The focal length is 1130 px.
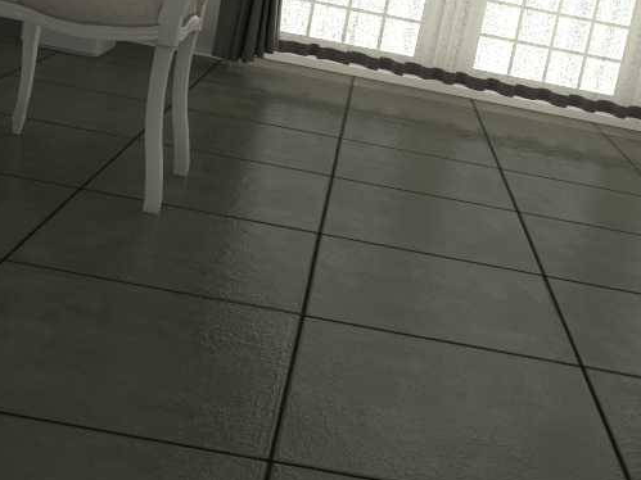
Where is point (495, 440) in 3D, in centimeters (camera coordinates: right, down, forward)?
(30, 34, 196)

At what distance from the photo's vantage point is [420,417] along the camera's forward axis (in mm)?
1994

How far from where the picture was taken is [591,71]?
16.7 ft

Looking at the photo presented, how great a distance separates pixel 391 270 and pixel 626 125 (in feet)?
10.2

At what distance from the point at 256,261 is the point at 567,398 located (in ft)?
2.62

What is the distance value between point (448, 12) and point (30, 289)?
328cm

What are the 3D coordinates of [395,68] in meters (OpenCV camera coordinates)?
(0.34, -0.78, 5.12)

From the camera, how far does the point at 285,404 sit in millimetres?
1953

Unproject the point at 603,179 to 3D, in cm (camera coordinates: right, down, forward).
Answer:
(106, -23, 421)

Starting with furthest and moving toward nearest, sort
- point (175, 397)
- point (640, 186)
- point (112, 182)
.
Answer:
point (640, 186), point (112, 182), point (175, 397)

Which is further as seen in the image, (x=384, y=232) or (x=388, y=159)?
(x=388, y=159)

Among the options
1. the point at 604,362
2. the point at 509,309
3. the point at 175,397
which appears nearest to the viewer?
the point at 175,397

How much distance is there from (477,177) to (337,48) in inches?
60.0

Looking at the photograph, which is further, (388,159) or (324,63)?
(324,63)

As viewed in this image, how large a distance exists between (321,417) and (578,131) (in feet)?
11.5

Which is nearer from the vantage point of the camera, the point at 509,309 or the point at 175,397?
the point at 175,397

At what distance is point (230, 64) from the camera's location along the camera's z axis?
16.9ft

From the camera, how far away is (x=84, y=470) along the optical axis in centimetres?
165

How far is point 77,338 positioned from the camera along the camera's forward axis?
2.06 metres

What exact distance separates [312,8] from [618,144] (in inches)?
59.6

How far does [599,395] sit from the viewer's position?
2.22 metres

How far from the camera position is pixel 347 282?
259cm

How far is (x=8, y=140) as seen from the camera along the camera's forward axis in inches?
127
